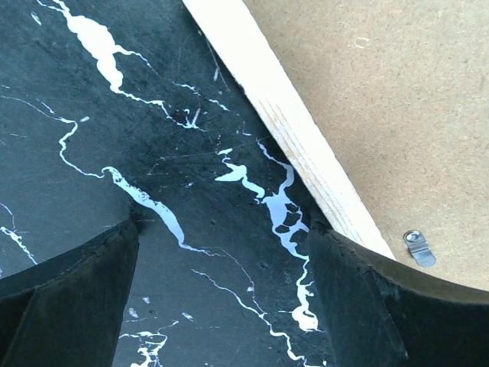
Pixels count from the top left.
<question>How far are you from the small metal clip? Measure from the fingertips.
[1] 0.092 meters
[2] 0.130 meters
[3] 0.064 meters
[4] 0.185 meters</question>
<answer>1</answer>
